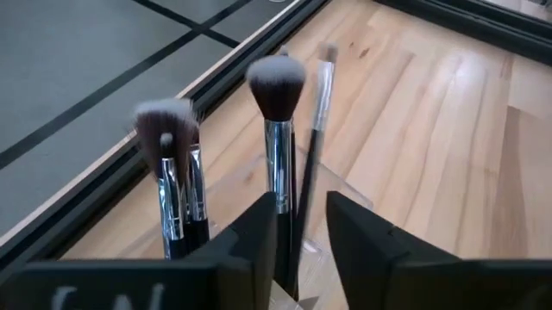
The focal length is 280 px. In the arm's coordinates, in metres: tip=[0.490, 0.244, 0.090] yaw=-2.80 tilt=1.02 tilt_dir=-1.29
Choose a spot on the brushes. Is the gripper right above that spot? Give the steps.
Brushes: pixel (177, 164)
Spot straight below the gripper: (292, 240)
Error right in the picture ~ -0.049 m
Error up in the picture ~ 0.009 m
Picture right, in the arm's axes = (cos(yaw), sin(yaw)) = (cos(-2.80), sin(-2.80)) = (-0.942, -0.335)
Picture up, in the arm's axes = (-sin(yaw), cos(yaw)) = (0.335, -0.942)
Move = error right * picture right + error up * picture up = -0.049 * (-0.942, -0.335) + 0.009 * (0.335, -0.942) = (0.049, 0.008) m
New position = tip + move = (0.490, 0.244) + (0.049, 0.008) = (0.539, 0.252) m
Distance to move = sqrt(0.049**2 + 0.008**2) = 0.050 m
Lined up (within 0.02 m)? 0.050 >= 0.02, so no
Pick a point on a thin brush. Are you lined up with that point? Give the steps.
Thin brush: pixel (312, 147)
Spot straight below the gripper: (292, 240)
Error right in the picture ~ 0.006 m
Error up in the picture ~ 0.034 m
Picture right, in the arm's axes = (cos(yaw), sin(yaw)) = (cos(-2.80), sin(-2.80)) = (-0.942, -0.335)
Picture up, in the arm's axes = (-sin(yaw), cos(yaw)) = (0.335, -0.942)
Move = error right * picture right + error up * picture up = 0.006 * (-0.942, -0.335) + 0.034 * (0.335, -0.942) = (0.006, -0.034) m
New position = tip + move = (0.490, 0.244) + (0.006, -0.034) = (0.496, 0.210) m
Distance to move = sqrt(0.006**2 + (-0.034)**2) = 0.035 m
Lined up (within 0.02 m)? 0.035 >= 0.02, so no
